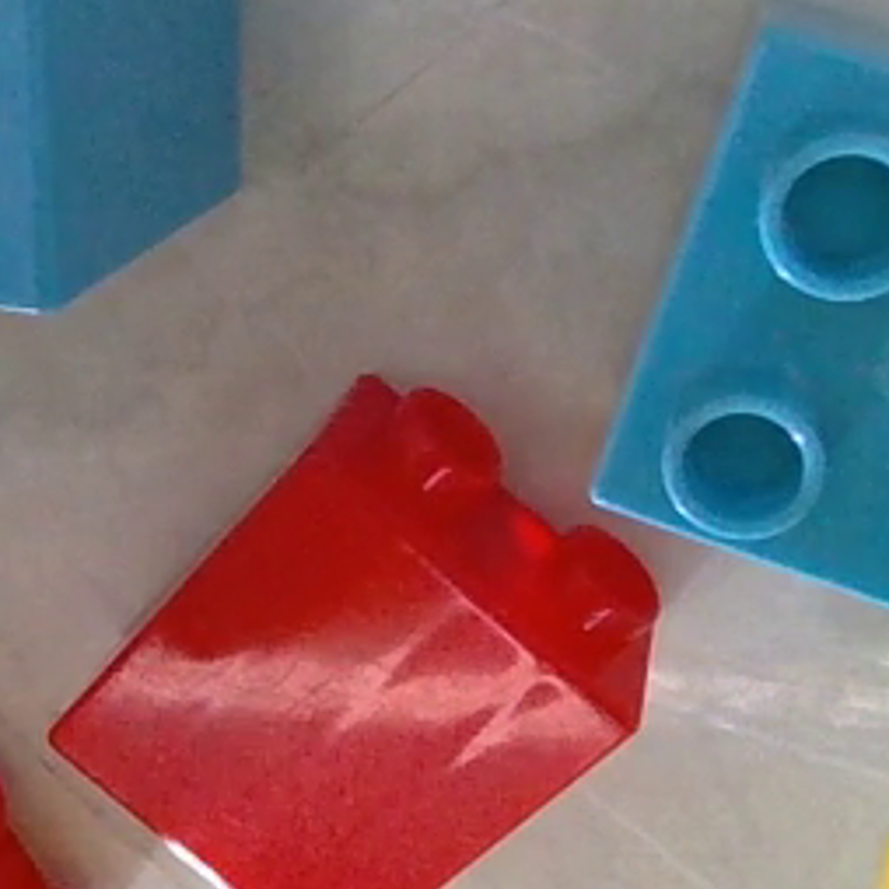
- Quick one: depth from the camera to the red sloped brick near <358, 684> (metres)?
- Approx. 0.103 m.
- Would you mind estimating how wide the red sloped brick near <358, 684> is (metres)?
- Approx. 0.041 m.
